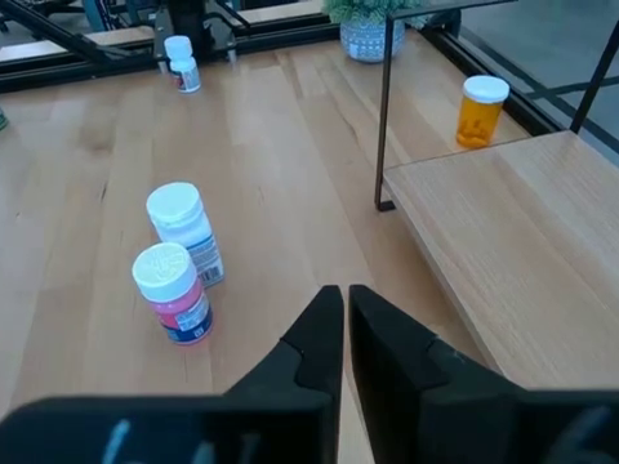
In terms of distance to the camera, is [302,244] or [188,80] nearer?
[302,244]

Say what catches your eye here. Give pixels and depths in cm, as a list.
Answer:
- orange bottle (481, 112): 43.0 cm

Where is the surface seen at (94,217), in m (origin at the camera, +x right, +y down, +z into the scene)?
(-0.217, -0.015, 0.421)

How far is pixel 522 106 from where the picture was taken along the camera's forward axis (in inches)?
19.10

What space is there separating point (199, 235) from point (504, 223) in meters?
0.23

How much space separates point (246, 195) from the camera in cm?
42.9

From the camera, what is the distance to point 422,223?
0.32 metres

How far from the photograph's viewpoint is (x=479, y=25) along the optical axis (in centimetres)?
280.3

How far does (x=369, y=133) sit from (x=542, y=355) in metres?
0.32

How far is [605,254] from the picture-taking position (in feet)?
0.96

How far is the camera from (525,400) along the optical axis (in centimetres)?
3.5

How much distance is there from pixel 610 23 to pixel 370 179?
10.531ft

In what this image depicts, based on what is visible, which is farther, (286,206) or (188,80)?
(188,80)

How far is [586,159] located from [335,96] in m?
0.31

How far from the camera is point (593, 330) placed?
0.824 ft

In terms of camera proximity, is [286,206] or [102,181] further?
[102,181]

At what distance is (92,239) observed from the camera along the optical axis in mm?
399

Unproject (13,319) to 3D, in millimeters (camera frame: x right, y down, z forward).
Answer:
(-243, 71, 340)
